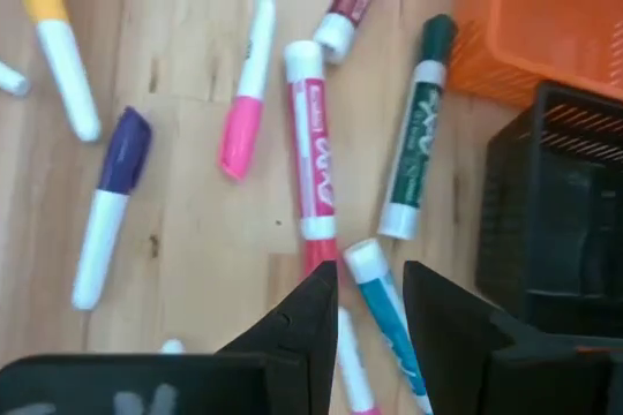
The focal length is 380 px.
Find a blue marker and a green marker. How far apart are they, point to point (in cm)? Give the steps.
Blue marker: pixel (365, 258), depth ≈ 17.7 cm
Green marker: pixel (398, 220), depth ≈ 18.0 cm
Offset across the image ≈ 2.4 cm
Depth offset = 18.0 − 17.7 = 0.3 cm
Distance = √(offset across the image² + depth offset²) = √(2.4² + 0.3²) = 2.4 cm
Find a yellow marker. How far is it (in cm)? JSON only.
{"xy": [83, 120], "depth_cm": 15.7}
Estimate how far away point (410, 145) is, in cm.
18.5
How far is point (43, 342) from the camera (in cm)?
15.8
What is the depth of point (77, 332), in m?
0.161
